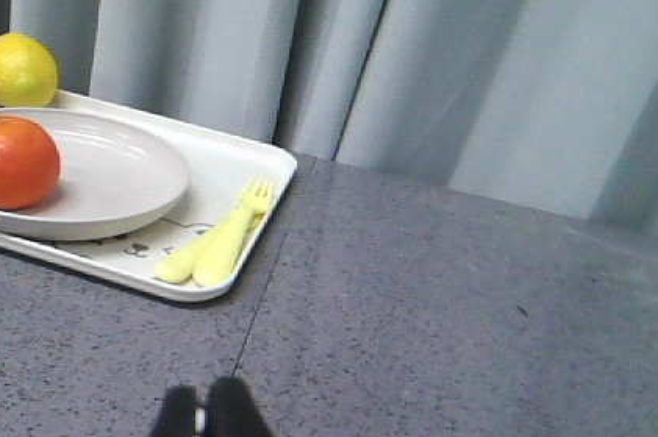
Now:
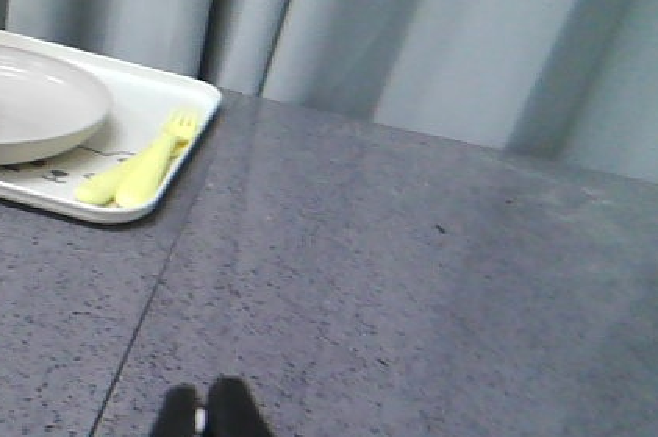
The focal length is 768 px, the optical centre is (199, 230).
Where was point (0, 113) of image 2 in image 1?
[85, 183]
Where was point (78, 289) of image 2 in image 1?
[160, 373]
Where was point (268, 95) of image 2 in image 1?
[343, 160]
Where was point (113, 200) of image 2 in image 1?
[192, 277]
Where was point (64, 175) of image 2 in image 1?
[145, 249]
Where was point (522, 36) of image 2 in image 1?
[608, 108]
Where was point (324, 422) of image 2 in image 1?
out of view
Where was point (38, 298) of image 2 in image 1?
[121, 382]
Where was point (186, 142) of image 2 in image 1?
[263, 214]
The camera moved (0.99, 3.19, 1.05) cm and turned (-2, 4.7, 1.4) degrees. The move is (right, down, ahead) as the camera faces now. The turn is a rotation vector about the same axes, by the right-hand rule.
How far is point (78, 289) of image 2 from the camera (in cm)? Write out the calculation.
In image 1: (160, 373)
Lens distortion: small
With the camera's turn undone = (160, 373) rotated by (2, -4.7, -1.4) degrees = (100, 348)
Disparity in y = 348 - 289 = 59 px
Pixels from centre = 348 - 230 = 118 px
Depth = (focal length × move down - pixels from centre × move ahead) / disparity = (768 × 3.19 - 118 × 1.05) / 59 = (2449.92 - 123.9) / 59 = 2326.02 / 59 = 39.4 cm
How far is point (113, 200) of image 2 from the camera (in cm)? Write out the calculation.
In image 1: (192, 277)
Lens distortion: small
With the camera's turn undone = (192, 277) rotated by (2, -4.7, -1.4) degrees = (130, 251)
Disparity in y = 251 - 200 = 51 px
Pixels from centre = 251 - 230 = 21 px
Depth = (focal length × move down - pixels from centre × move ahead) / disparity = (768 × 3.19 - 21 × 1.05) / 51 = (2449.92 - 22.05) / 51 = 2427.87 / 51 = 47.6 cm
